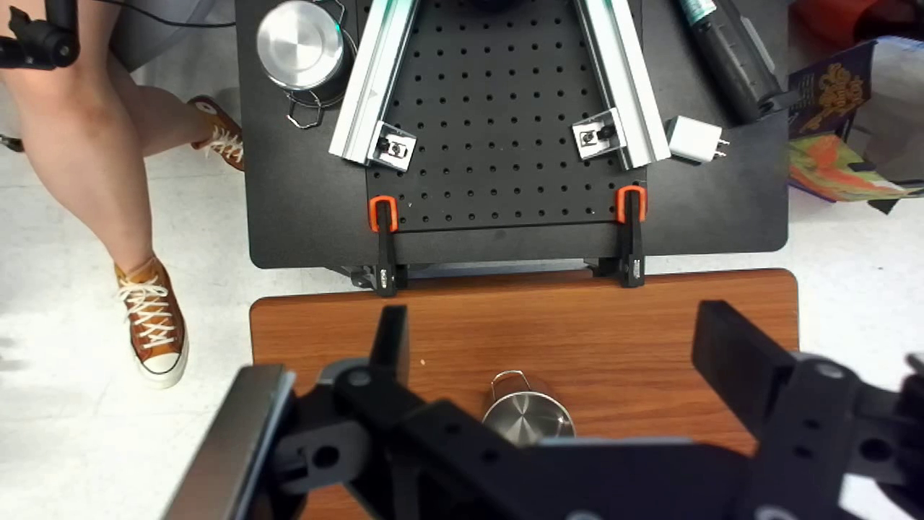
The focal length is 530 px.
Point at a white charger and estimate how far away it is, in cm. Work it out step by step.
Location: (694, 139)
Endpoints: (666, 133), (718, 146)
Apparent span = sqrt((718 - 666)**2 + (146 - 133)**2) = 54 px
True span ~ 5.5 cm
Distance = focal length * true span / apparent span = 530 * 5.5 / 54 = 54.0 cm
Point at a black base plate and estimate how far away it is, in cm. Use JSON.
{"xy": [498, 144], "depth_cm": 58.0}
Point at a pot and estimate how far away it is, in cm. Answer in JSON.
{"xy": [525, 417], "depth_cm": 57.3}
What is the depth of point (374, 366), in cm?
11.9
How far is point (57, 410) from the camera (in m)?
1.480
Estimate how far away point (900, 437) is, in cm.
11.1
